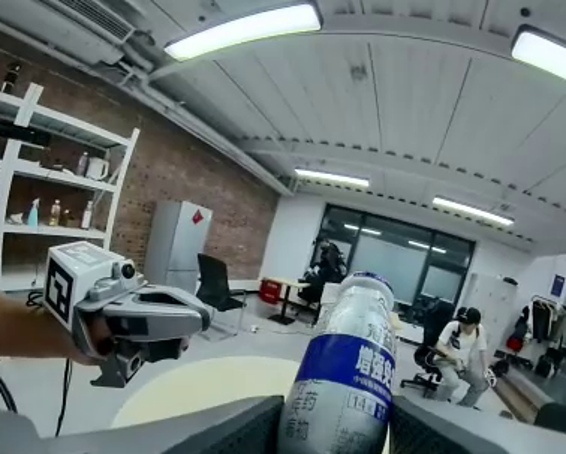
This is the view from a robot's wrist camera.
Is the spot at (478, 189) less than 4 ft away from where the picture was taken? Answer yes or no.

No

How far does the camera sit from the spot at (205, 156) in feet? Tell me briefly.

About 12.3 ft from the camera.

What's the depth of the spot at (414, 216) in this frame in feet? Answer in a sentence.

The depth is 14.9 ft.

Say the depth of the spot at (147, 146). I need it in feet. Tell me briefly.

Approximately 9.3 ft.

What's the distance from my viewpoint to the spot at (235, 280) in feet? Tell me briefly.

16.2 ft or so.

Find the distance between the spot at (378, 241) and the camera. I need it in feet. Tell me briefly.

Roughly 16.1 ft from the viewpoint.

If I'm looking through this camera, how far away is the spot at (337, 231) in feet? Tell me briefly.

Maybe 17.6 ft.

